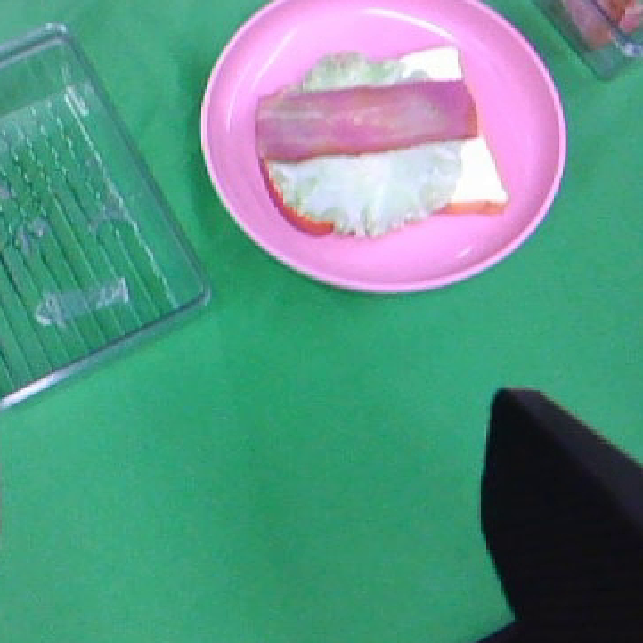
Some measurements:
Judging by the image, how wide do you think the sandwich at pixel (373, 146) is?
12.9 cm.

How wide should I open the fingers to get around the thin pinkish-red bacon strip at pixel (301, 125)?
4.0 cm.

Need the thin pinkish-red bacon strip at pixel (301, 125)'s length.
12.5 cm.

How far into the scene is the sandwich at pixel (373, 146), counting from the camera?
50.9 cm.

